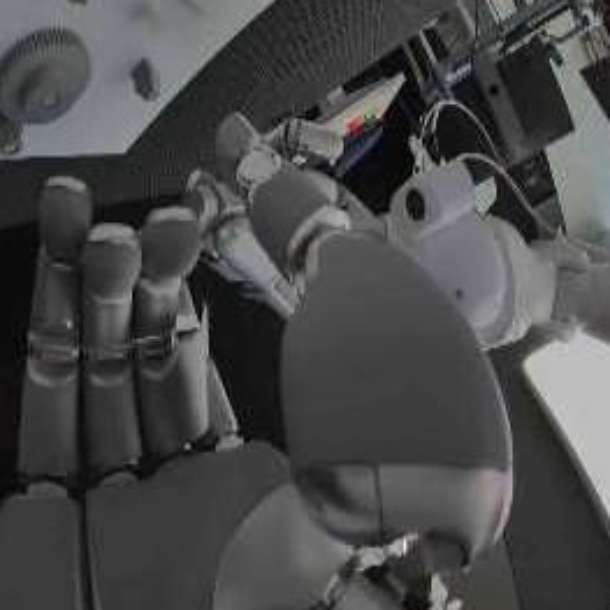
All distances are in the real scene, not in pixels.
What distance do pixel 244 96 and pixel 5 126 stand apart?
0.305 meters

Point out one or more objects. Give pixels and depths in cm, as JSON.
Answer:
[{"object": "gear", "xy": [47, 73], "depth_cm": 11.0}]

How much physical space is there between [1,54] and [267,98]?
385 mm

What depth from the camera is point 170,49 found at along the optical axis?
19.1cm

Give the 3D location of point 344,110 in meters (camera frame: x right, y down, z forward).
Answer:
(0.191, -0.666, 1.243)

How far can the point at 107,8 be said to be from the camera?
118 mm

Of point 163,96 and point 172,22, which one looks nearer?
point 172,22

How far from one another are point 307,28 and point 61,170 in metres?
0.294

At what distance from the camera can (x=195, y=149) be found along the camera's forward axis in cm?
43.5

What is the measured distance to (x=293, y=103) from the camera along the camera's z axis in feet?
1.661

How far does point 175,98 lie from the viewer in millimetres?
267

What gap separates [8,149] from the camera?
123mm

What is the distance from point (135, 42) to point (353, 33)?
32.7 centimetres

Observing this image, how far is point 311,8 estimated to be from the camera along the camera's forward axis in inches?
10.36

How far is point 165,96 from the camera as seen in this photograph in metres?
0.247

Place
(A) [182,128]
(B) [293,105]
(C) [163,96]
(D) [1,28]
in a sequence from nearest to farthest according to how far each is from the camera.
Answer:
(D) [1,28]
(C) [163,96]
(A) [182,128]
(B) [293,105]

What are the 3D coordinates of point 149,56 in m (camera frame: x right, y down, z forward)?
(-0.112, -0.150, 0.182)

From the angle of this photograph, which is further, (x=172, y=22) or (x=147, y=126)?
(x=147, y=126)
